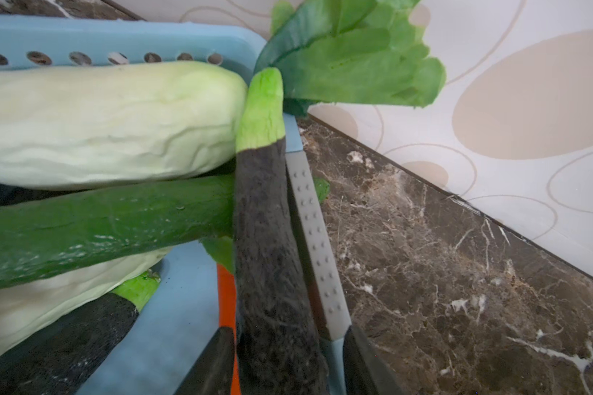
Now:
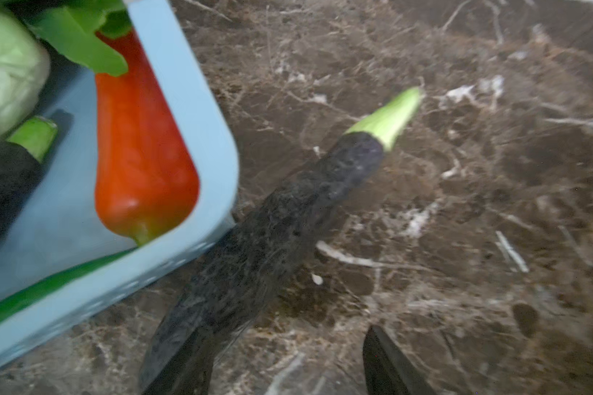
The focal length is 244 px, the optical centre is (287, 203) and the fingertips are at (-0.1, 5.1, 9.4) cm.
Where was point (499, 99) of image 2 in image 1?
[481, 314]
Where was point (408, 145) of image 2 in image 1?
[421, 342]
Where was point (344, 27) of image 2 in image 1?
[392, 229]
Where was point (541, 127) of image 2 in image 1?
[504, 343]
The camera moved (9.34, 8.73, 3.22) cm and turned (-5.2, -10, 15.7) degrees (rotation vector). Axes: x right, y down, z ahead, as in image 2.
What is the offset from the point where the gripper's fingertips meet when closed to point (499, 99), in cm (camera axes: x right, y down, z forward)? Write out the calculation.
Match in image 1: (481, 314)
Lens distortion: small, but non-square pixels can throw off triangulation
Estimated depth ≈ 16.7 cm
Right of the camera ≈ 14.6 cm
Down from the camera ≈ -6.7 cm
Offset = (right, down, depth) - fingertips = (14.6, -6.7, 16.7) - (-0.1, 5.1, 9.4) = (14.7, -11.8, 7.3) cm
If I closed now, would that point be between the fingertips? no
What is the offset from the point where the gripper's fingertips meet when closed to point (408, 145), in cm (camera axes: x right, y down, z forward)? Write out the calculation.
Match in image 1: (421, 342)
Lens distortion: small, but non-square pixels can throw off triangulation
Estimated depth ≈ 15.6 cm
Right of the camera ≈ 7.7 cm
Down from the camera ≈ -3.5 cm
Offset = (right, down, depth) - fingertips = (7.7, -3.5, 15.6) - (-0.1, 5.1, 9.4) = (7.8, -8.6, 6.2) cm
If I closed now, would that point be between the fingertips? no
